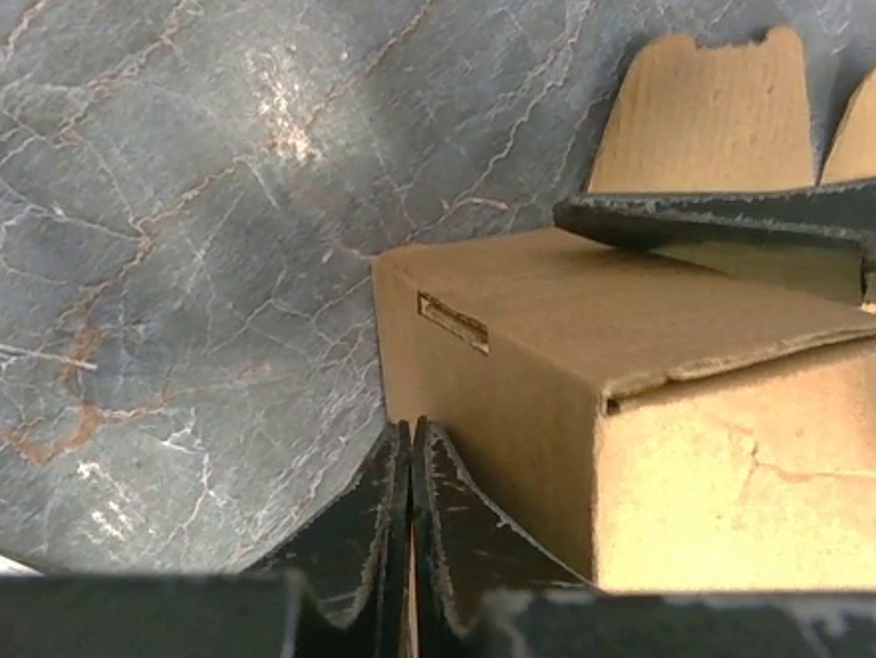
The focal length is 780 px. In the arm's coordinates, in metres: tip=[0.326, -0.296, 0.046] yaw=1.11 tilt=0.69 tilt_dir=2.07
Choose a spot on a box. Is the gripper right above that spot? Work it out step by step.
Box: at (690, 426)
Where the gripper would land: (345, 379)
Error right in the image: about 0.013 m
Error up in the image: about 0.023 m, ignoring height (the point only appears below the landing spot because of the viewpoint)
Image right, in the arm's axes = (cos(yaw), sin(yaw)) = (cos(1.11), sin(1.11)) = (0.445, 0.896)
Image up, in the arm's axes = (-sin(yaw), cos(yaw)) = (-0.896, 0.445)
Move = error right * image right + error up * image up = 0.013 * (0.445, 0.896) + 0.023 * (-0.896, 0.445) = (-0.015, 0.022) m
Target = tip + move = (0.326, -0.296) + (-0.015, 0.022) = (0.311, -0.274) m
Distance to move = sqrt((-0.015)^2 + 0.022^2) = 0.027 m
Lined up (within 0.02 m)? 0.027 >= 0.02, so no
